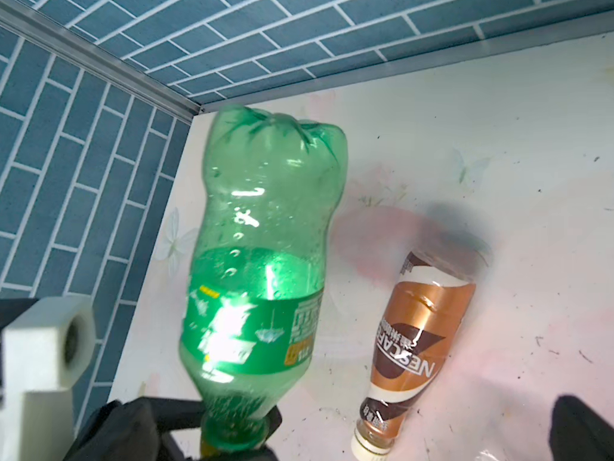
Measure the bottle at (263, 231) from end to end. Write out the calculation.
Real size ≈ 14.2 cm
Endpoints: (227, 451), (283, 114)
Size in pixels = sqrt((283 - 227)^2 + (451 - 114)^2) = 342 px
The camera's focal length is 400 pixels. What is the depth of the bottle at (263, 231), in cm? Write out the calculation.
Depth = focal length * real size / size in pixels = 400 * 14.2 / 342 = 16.6 cm
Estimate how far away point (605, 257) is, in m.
0.296
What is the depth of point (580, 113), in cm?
33.8
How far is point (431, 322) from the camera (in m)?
0.298
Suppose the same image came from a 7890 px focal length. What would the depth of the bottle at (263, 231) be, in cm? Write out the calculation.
Depth = focal length * real size / size in pixels = 7890 * 14.2 / 342 = 327.6 cm
